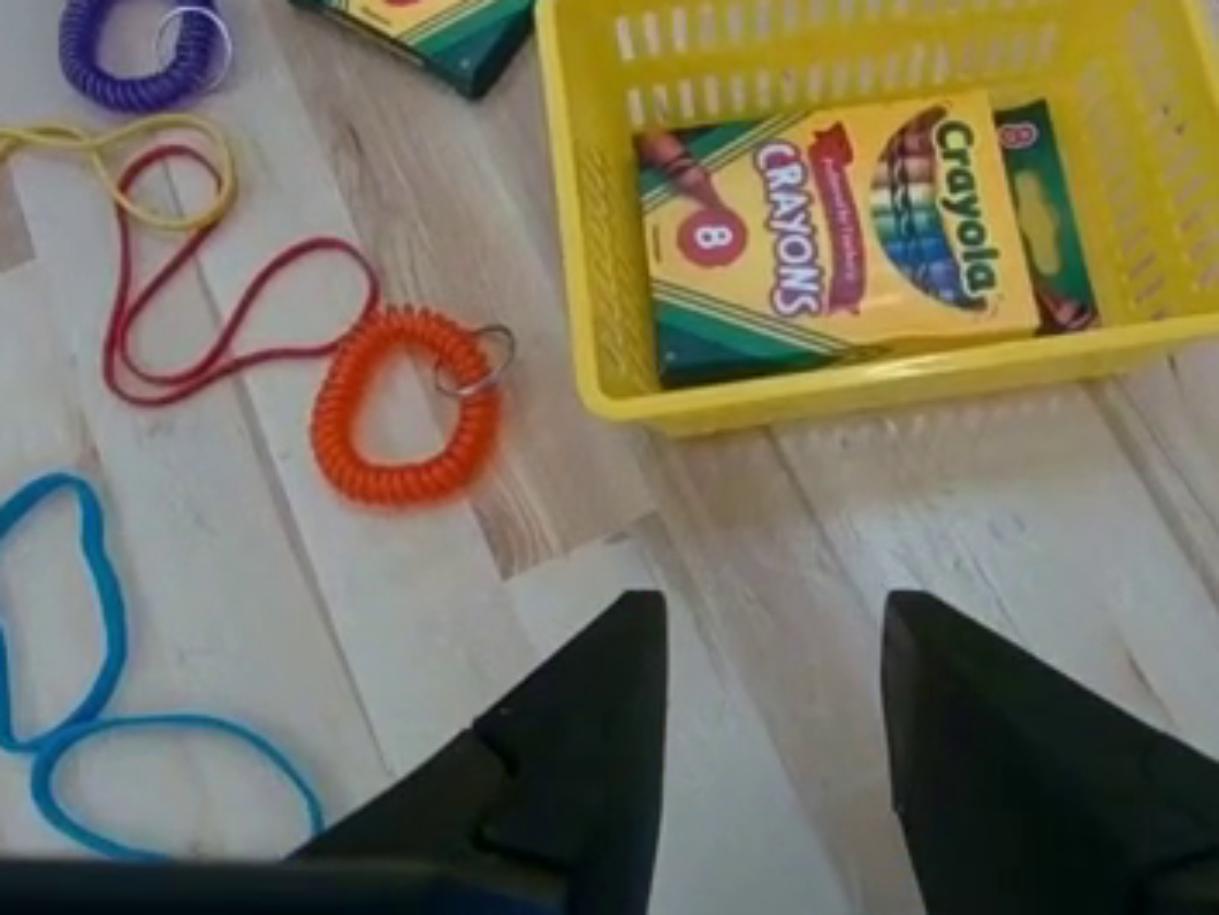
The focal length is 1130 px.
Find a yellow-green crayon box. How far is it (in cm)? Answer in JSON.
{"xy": [830, 226], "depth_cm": 29.3}
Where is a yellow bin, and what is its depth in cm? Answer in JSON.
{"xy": [1030, 1], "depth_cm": 28.6}
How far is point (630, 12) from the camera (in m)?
0.28
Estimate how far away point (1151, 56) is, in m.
0.27
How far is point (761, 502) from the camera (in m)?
0.29
